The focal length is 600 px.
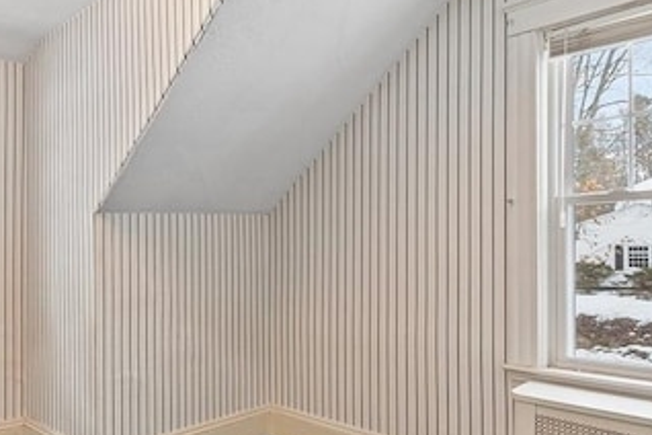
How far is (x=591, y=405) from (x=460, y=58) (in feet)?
5.47

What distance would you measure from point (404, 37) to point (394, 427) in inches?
79.7

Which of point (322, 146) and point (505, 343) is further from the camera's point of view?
point (322, 146)

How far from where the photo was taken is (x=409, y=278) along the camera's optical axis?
331 cm

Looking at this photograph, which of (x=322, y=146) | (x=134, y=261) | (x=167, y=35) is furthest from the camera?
(x=322, y=146)

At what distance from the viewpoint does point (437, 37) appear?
10.7 feet

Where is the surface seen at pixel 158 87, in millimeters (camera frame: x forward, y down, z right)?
(2638, -580, -754)

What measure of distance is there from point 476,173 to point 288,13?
1.17 metres

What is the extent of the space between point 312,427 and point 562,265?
1.67 metres

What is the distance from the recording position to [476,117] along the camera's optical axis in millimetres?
3091

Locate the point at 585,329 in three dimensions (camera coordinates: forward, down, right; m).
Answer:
(2.88, 0.50, 1.10)

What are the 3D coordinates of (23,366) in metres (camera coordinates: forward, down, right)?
(3.32, 0.91, -1.84)

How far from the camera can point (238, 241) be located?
369 cm

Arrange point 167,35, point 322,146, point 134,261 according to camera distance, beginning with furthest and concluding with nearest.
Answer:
point 322,146 → point 134,261 → point 167,35

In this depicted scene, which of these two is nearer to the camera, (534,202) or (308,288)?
(534,202)

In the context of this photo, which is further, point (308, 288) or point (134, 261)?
point (308, 288)

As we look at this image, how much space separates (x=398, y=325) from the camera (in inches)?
131

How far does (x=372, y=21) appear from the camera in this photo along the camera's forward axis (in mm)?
2989

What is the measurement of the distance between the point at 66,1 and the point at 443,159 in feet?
6.66

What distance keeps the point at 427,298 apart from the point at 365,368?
0.56m

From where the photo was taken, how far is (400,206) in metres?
3.35

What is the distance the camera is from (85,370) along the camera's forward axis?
9.48ft

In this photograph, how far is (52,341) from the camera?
10.3 ft
